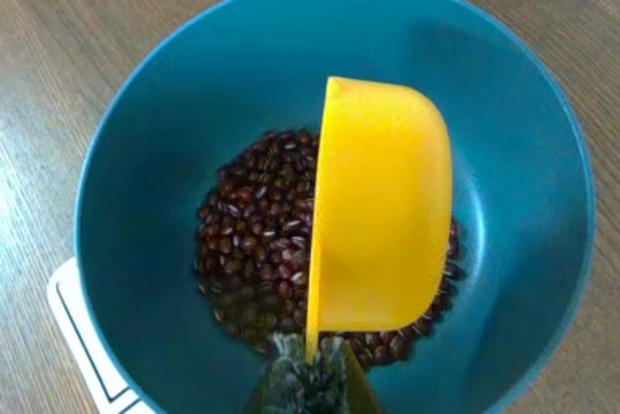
1. What's the distance between the bowl @ column 226, row 82 and the rounded yellow plastic scoop @ column 384, row 145 in centimeters? Return JSON.
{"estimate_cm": 13.7}
2. How long do you think the rounded yellow plastic scoop @ column 384, row 145 is in centimeters? Return JSON.
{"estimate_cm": 5.3}
3. I'm trying to figure out if the rounded yellow plastic scoop @ column 384, row 145 or the bowl @ column 226, row 82 is closer to the camera. Which? Return JSON.
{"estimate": "rounded yellow plastic scoop"}
